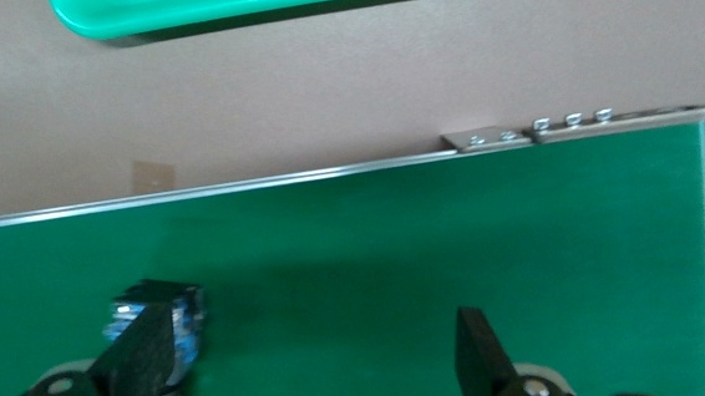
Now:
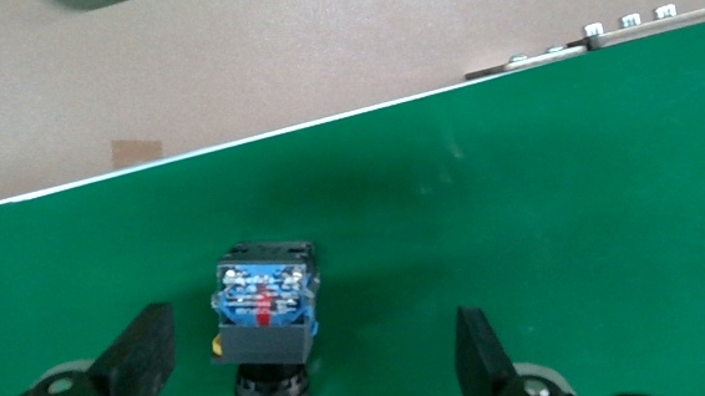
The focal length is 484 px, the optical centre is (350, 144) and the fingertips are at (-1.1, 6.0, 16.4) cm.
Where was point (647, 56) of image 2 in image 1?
[578, 154]
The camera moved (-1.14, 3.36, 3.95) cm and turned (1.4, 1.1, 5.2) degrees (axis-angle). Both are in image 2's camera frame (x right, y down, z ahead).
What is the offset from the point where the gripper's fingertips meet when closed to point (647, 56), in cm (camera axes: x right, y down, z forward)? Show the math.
Same point in image 1: (578, 154)
Lens distortion: small
With the camera's turn undone = (578, 154) rotated by (-1.4, -1.1, -5.2) degrees = (567, 146)
Shift in y = 146 - 56 = 90 px
Pixels from centre = 146 - 144 = 2 px
Depth = (focal length * move down - pixels from centre * move ahead) / shift = (484 * 3.36 - 2 * 3.95) / 90 = (1626.24 - 7.9) / 90 = 1618.34 / 90 = 18.0 cm
Right of the camera ≈ 11.2 cm
Down from the camera ≈ -3.3 cm
From the fingertips = (right, down, depth) - fingertips = (11.2, -3.3, 18.0) - (-1.1, 6.0, 16.4) = (12.3, -9.3, 1.6) cm
Between the fingers? no
